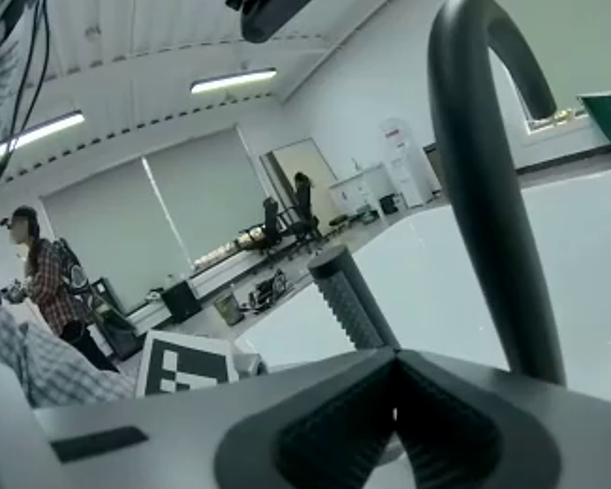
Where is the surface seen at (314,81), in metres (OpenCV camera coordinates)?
(0.036, -2.821, 4.517)

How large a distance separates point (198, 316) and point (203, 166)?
2463mm

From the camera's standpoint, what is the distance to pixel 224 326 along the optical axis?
3112 mm

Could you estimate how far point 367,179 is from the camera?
4.142 metres

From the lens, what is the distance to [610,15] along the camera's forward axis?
3.515 feet

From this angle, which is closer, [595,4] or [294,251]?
[595,4]

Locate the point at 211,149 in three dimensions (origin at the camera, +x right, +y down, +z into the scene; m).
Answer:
(-1.702, -1.601, 4.908)

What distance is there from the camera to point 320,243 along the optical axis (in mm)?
4467

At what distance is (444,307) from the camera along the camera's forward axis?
34.98 inches

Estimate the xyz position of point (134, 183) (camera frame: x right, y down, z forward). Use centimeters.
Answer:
(-283.0, -89.7, 450.7)

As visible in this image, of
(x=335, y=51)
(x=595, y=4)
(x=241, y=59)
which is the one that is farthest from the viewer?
(x=335, y=51)

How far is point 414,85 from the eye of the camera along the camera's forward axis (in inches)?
123.75

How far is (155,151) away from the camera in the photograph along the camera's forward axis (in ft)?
14.753

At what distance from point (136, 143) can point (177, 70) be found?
1816mm

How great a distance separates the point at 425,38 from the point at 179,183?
4.369 meters

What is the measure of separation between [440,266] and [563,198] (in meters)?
0.464

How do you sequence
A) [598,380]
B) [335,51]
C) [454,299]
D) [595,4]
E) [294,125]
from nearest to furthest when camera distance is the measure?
1. [598,380]
2. [454,299]
3. [595,4]
4. [335,51]
5. [294,125]

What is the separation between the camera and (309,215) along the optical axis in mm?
4367

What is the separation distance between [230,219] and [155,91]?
2353 millimetres

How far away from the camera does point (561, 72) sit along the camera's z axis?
1769 millimetres

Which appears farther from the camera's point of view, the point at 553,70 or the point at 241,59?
the point at 241,59

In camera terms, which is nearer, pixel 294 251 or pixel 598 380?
pixel 598 380

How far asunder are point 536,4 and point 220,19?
341.8 centimetres
